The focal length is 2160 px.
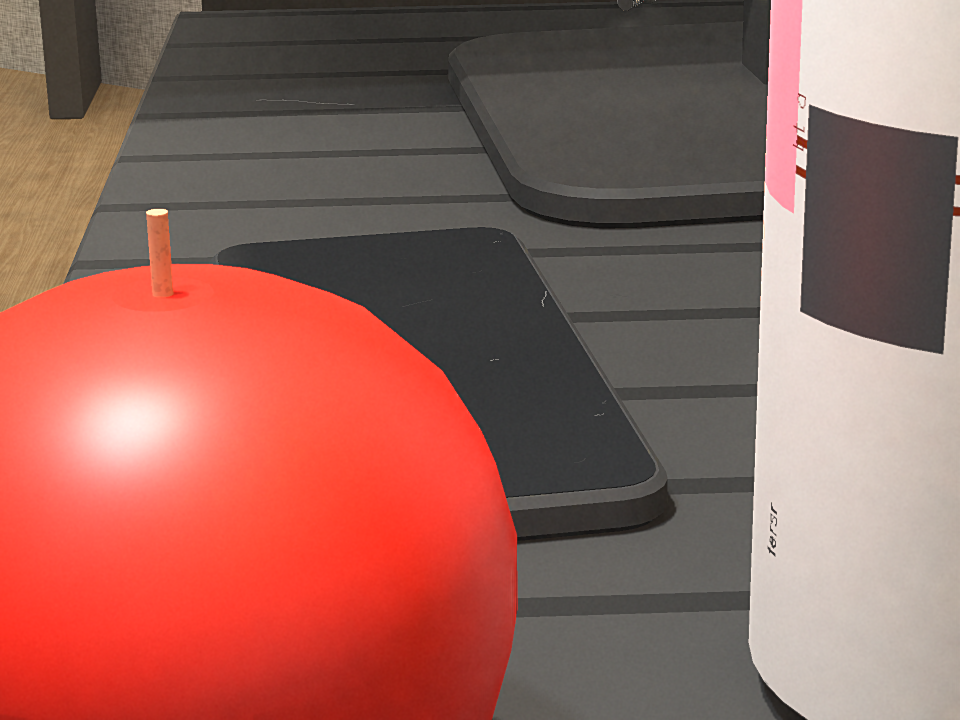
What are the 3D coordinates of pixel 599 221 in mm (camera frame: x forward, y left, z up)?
(519, -29, 33)

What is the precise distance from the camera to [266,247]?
1.598ft

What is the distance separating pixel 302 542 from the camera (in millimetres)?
235

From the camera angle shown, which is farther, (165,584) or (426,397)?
(426,397)

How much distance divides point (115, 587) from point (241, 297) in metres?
0.043

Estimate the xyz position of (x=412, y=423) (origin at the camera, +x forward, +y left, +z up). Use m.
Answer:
(0.251, 0.008, -0.007)

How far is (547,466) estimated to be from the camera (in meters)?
0.375

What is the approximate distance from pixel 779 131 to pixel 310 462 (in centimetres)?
8.4

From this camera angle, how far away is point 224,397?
24.0cm

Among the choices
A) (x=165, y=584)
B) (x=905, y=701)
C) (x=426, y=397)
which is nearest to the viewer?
(x=165, y=584)

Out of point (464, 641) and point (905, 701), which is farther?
point (905, 701)

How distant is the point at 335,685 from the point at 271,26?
20.34 inches

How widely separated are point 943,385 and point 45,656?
0.115 m

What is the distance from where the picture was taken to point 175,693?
23.0cm

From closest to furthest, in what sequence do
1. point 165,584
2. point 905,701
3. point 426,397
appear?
point 165,584, point 426,397, point 905,701

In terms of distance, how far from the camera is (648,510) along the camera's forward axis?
369mm

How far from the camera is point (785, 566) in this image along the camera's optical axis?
29.8 cm

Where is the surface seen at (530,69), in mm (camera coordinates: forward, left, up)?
(627, -15, 84)

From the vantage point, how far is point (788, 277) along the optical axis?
285 mm

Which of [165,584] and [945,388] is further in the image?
[945,388]

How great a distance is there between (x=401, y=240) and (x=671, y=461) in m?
0.117

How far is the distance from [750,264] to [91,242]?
0.157 m

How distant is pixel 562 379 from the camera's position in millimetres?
412
